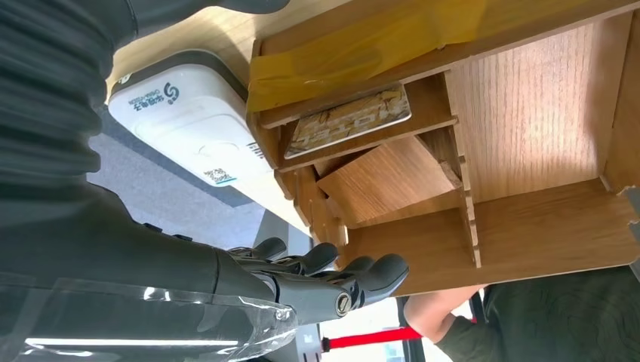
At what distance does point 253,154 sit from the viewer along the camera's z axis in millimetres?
312

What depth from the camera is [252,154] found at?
31.2 centimetres

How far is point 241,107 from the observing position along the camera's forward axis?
0.275 meters
